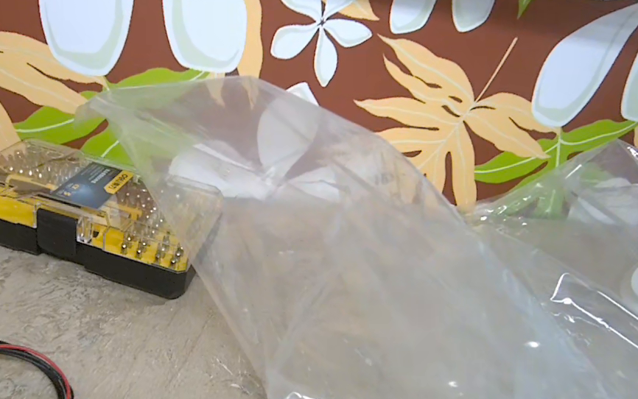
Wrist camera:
Tell me the distance between the camera and the spot at (x=388, y=130). Measure in inches. Roughly is fine.
23 inches.
So is the spot at (x=128, y=77) further from the camera than 8 inches, would you say?
Yes.
how far away is the spot at (x=570, y=20) from the camera in this shot
Measure in inches. Roughly is fine.
23 inches.
Tell me how far into the scene the spot at (x=172, y=52) sits, measured from the camera. Measure in inches. Roughly is fine.
18 inches.
How far is the spot at (x=337, y=104) from where the picture was taken? Measure in inches. Roughly is fine.
21 inches.
What's the distance to the spot at (x=628, y=4) from the camera position? Measure in inches. Roughly is fine.
24 inches.
